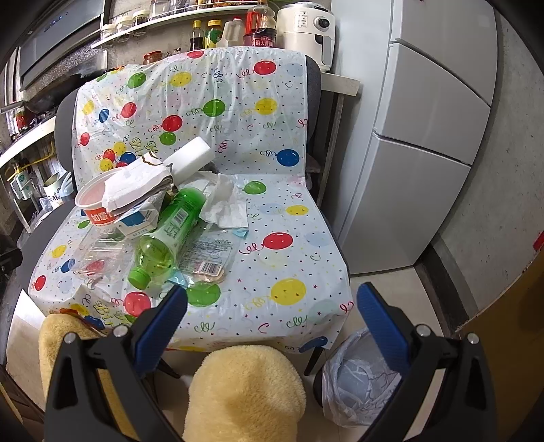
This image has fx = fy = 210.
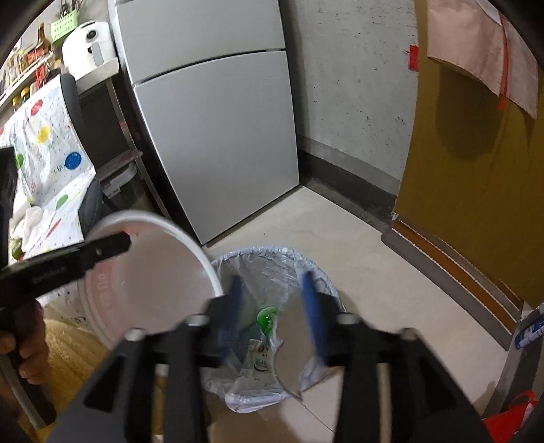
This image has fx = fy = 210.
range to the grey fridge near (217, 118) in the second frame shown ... 55.5 cm.
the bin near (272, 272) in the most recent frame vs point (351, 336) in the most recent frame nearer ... Point (351, 336) in the most recent frame.
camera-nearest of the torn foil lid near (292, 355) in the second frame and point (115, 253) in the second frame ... Point (115, 253) in the second frame.
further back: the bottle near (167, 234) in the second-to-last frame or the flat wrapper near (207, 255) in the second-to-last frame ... The flat wrapper.
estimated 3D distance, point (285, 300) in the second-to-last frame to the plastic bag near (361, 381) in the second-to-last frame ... 41.4 cm.
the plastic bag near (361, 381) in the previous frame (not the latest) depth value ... 42.3 cm.
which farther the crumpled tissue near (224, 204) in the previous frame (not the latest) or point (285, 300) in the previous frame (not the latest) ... The crumpled tissue near (224, 204) in the previous frame (not the latest).
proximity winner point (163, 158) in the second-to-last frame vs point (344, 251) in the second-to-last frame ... Point (163, 158) in the second-to-last frame.
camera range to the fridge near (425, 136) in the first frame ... 43.1 cm.
